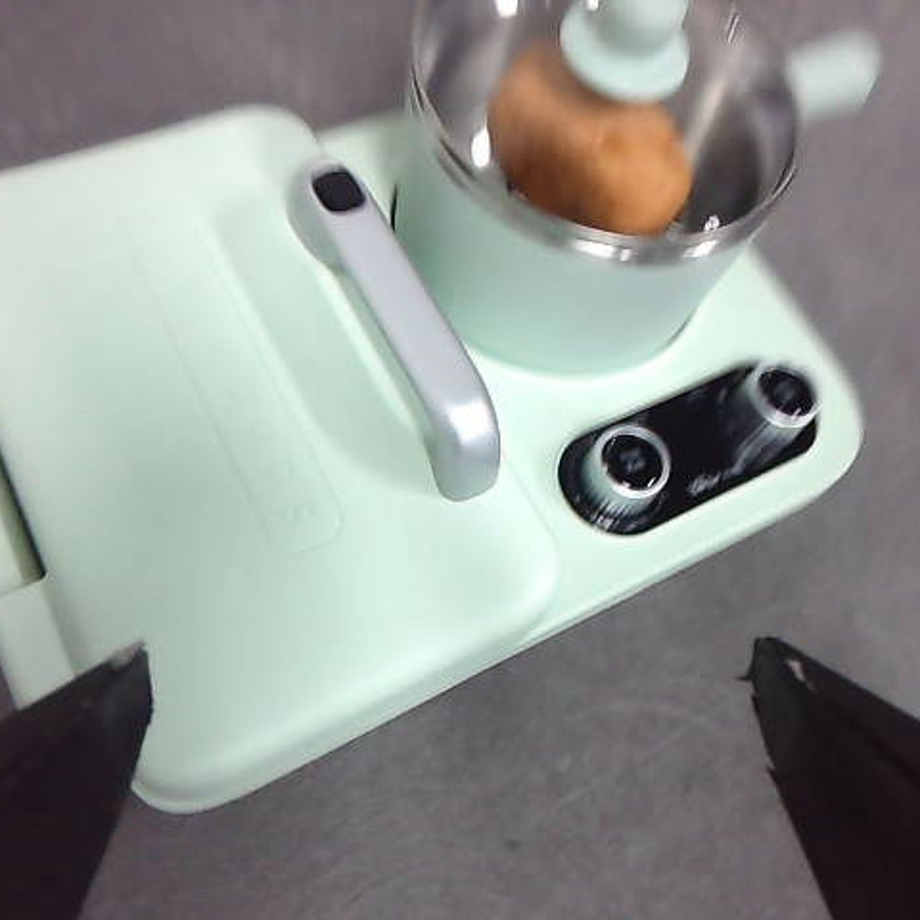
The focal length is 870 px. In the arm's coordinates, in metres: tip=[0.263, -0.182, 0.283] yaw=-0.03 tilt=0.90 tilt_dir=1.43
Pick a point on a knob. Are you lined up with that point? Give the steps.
Knob: at (627, 464)
Spot straight below the gripper: (368, 868)
Offset right in the image ~ 0.095 m
Offset up in the image ~ 0.142 m
Image right, in the arm's axes = (cos(yaw), sin(yaw)) = (cos(-0.03), sin(-0.03)) = (1.000, -0.030)
Image up, in the arm's axes = (-sin(yaw), cos(yaw)) = (0.030, 1.000)
Move = offset right * image right + offset up * image up = 0.095 * (1.000, -0.030) + 0.142 * (0.030, 1.000) = (0.099, 0.139) m
New position = tip + move = (0.263, -0.182) + (0.099, 0.139) = (0.362, -0.043) m
Length of the move = sqrt(0.099**2 + 0.139**2) = 0.171 m
Lined up (within 0.02 m)? 0.171 >= 0.02, so no
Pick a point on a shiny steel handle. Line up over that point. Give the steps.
Shiny steel handle: at (338, 221)
Spot straight below the gripper: (368, 868)
Offset right in the image ~ -0.027 m
Offset up in the image ~ 0.201 m
Image right, in the arm's axes = (cos(yaw), sin(yaw)) = (cos(-0.03), sin(-0.03)) = (1.000, -0.030)
Image up, in the arm's axes = (-sin(yaw), cos(yaw)) = (0.030, 1.000)
Move = offset right * image right + offset up * image up = -0.027 * (1.000, -0.030) + 0.201 * (0.030, 1.000) = (-0.021, 0.202) m
New position = tip + move = (0.263, -0.182) + (-0.021, 0.202) = (0.242, 0.020) m
Length of the move = sqrt((-0.021)**2 + 0.202**2) = 0.203 m
Lined up to begin with (within 0.02 m)? 0.203 >= 0.02, so no
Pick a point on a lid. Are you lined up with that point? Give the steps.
Lid: at (713, 71)
Spot straight below the gripper: (368, 868)
Offset right in the image ~ 0.132 m
Offset up in the image ~ 0.309 m
Image right, in the arm's axes = (cos(yaw), sin(yaw)) = (cos(-0.03), sin(-0.03)) = (1.000, -0.030)
Image up, in the arm's axes = (-sin(yaw), cos(yaw)) = (0.030, 1.000)
Move = offset right * image right + offset up * image up = 0.132 * (1.000, -0.030) + 0.309 * (0.030, 1.000) = (0.141, 0.305) m
New position = tip + move = (0.263, -0.182) + (0.141, 0.305) = (0.404, 0.123) m
Length of the move = sqrt(0.141**2 + 0.305**2) = 0.336 m
Lined up (within 0.02 m)? 0.336 >= 0.02, so no
